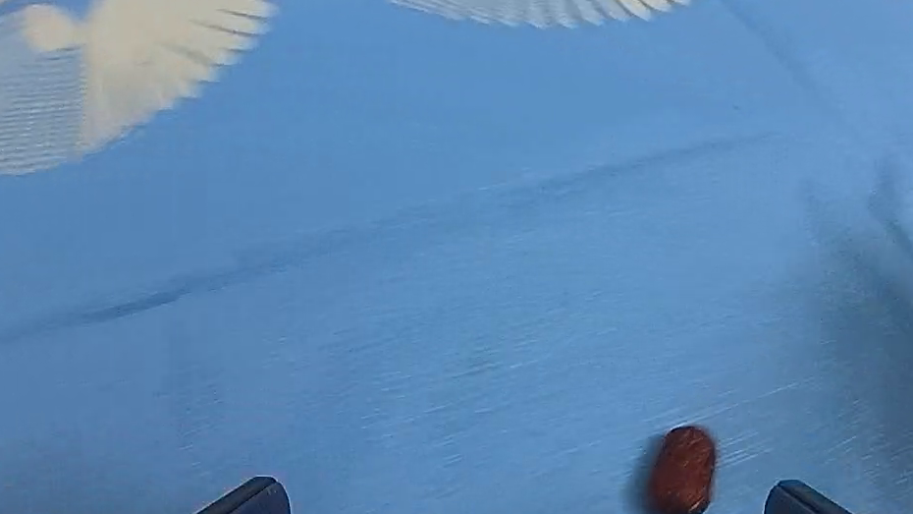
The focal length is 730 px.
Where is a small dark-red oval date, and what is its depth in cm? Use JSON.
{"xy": [682, 461], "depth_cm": 22.4}
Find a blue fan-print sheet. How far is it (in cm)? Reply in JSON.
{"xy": [456, 292], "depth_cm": 27.4}
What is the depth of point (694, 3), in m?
0.390
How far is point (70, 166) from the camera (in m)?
0.311
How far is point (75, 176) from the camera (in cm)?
30.7
